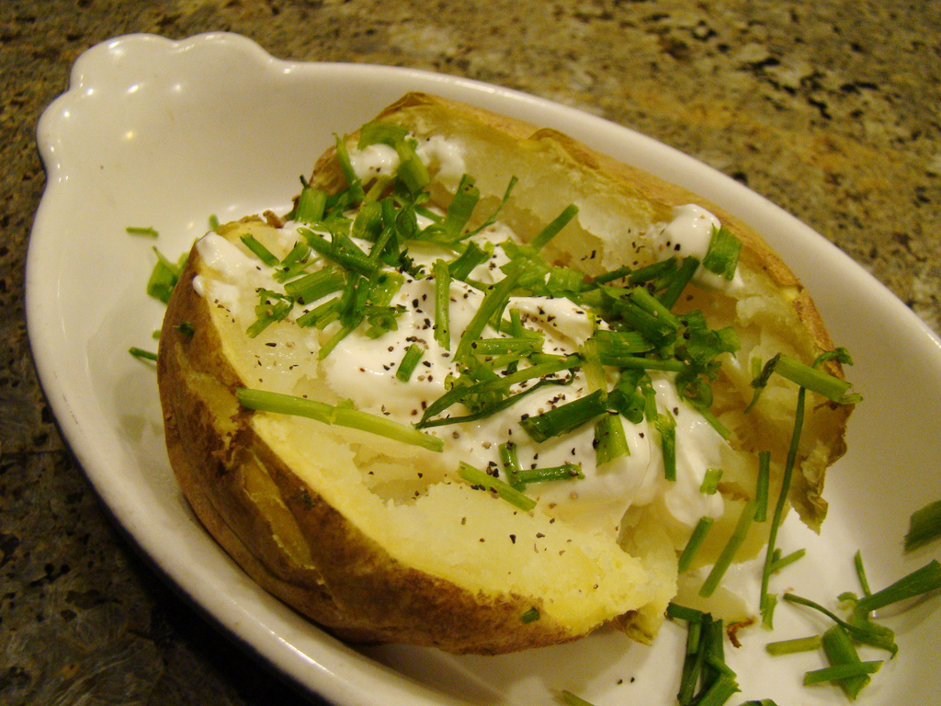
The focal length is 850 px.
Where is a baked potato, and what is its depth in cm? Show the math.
Position in the image: (482, 344)
Endpoints: (163, 386), (850, 404)
Span in the image = √((850 - 163)² + (404 - 386)²) = 687 px
True span ≈ 10.2 cm
Depth = focal length × true span / span in the image = 850 × 10.2 / 687 = 12.6 cm
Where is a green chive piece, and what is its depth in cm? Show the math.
Position in the image: (780, 507)
Endpoints: (763, 622), (802, 389)
Span in the image = √((802 - 763)² + (622 - 389)²) = 236 px
True span ≈ 3.7 cm
Depth = focal length × true span / span in the image = 850 × 3.7 / 236 = 13.3 cm
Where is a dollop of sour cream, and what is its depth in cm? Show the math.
Position in the image: (537, 313)
Endpoints: (209, 234), (720, 498)
Span in the image = √((720 - 209)² + (498 - 234)²) = 575 px
True span ≈ 8.6 cm
Depth = focal length × true span / span in the image = 850 × 8.6 / 575 = 12.7 cm
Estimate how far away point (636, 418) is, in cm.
12.4
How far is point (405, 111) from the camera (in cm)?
15.3
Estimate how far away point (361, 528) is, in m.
0.108
